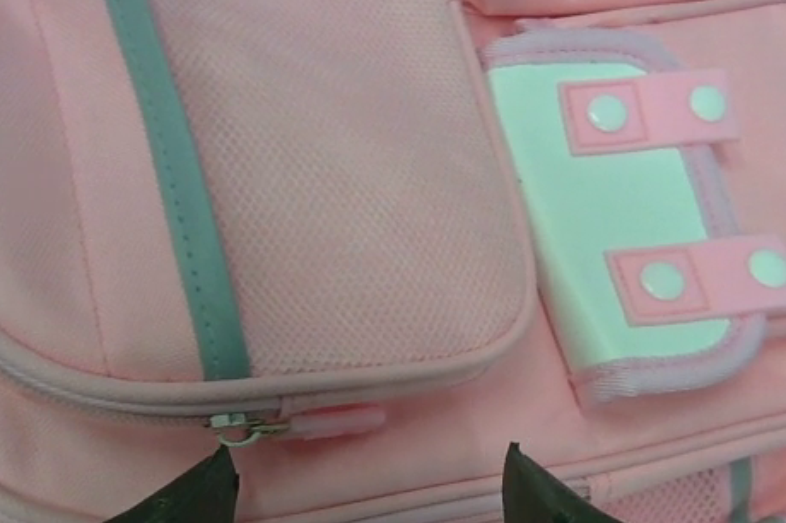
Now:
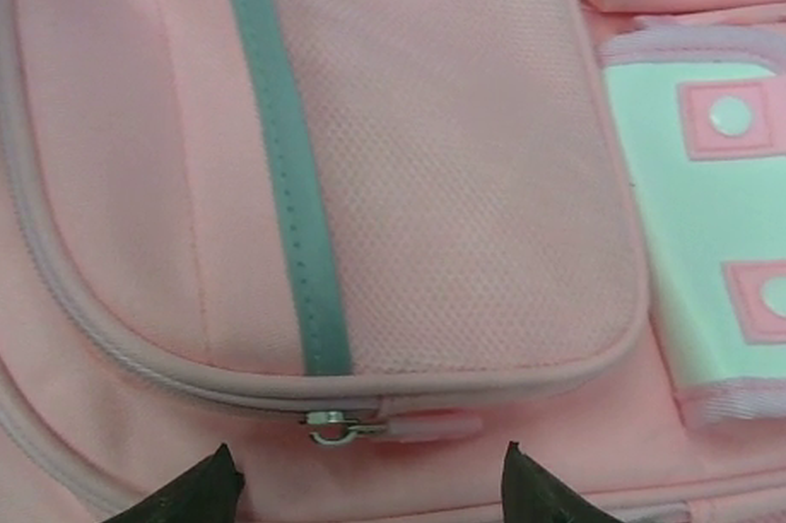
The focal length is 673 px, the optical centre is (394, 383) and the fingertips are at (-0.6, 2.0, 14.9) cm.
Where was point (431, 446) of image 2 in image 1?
[336, 442]
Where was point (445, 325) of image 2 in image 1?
[341, 324]
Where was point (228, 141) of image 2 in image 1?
[121, 154]
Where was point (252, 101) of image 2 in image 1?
[137, 114]
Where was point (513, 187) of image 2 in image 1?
[405, 188]
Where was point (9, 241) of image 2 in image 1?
out of view
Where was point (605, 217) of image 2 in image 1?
[494, 214]
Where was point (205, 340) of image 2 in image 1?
[102, 353]
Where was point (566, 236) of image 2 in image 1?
[458, 234]
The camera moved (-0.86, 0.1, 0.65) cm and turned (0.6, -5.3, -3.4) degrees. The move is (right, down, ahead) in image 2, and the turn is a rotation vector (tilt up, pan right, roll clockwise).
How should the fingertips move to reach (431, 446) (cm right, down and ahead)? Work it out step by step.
Match in image 1: (336, 442)
Lens distortion: small
Corrected for the turn = (336, 442) rotated by (-0.6, 5.3, 3.4) degrees = (395, 447)
Disparity in x = 395 - 431 = -36 px
Pixels from centre = 395 - 394 = 1 px
Depth = (focal length · move right - pixels from centre · move ahead) / disparity = (673 · (-0.86) - 1 · 0.65) / (-36) = (-578.78 - 0.65) / (-36) = -579.43 / (-36) = 16.1 cm
Right of the camera = (x - centre x) · depth / focal length = (431 - 394) · 16.1 / 673 = 0.9 cm
Down from the camera = (y - centre y) · depth / focal length = (446 - 383) · 16.1 / 673 = 1.5 cm
From the fingertips = (right, down, depth) - fingertips = (0.9, 1.5, 16.1) - (-0.6, 2.0, 14.9) = (1.5, -0.5, 1.2) cm
Between the fingers? maybe
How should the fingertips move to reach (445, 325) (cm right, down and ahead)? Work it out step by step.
Match in image 1: (341, 324)
Lens distortion: small
Corrected for the turn = (341, 324) rotated by (-0.6, 5.3, 3.4) degrees = (407, 330)
Disparity in x = 407 - 445 = -38 px
Pixels from centre = 407 - 394 = 13 px
Depth = (focal length · move right - pixels from centre · move ahead) / disparity = (673 · (-0.86) - 13 · 0.65) / (-38) = (-578.78 - 8.45) / (-38) = -587.23 / (-38) = 15.5 cm
Right of the camera = (x - centre x) · depth / focal length = (445 - 394) · 15.5 / 673 = 1.2 cm
Down from the camera = (y - centre y) · depth / focal length = (325 - 383) · 15.5 / 673 = -1.3 cm
From the fingertips = (right, down, depth) - fingertips = (1.2, -1.3, 15.5) - (-0.6, 2.0, 14.9) = (1.8, -3.3, 0.6) cm
Between the fingers? no
